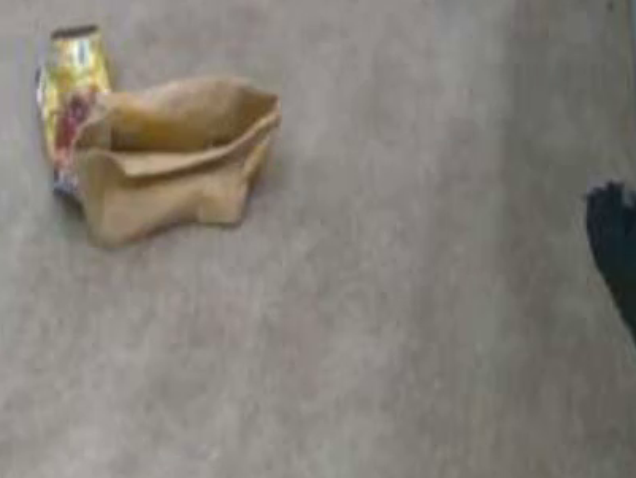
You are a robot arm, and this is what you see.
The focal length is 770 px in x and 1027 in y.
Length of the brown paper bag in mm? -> I'd guess 167 mm.
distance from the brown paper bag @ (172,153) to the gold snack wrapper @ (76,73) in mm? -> About 167 mm apart.
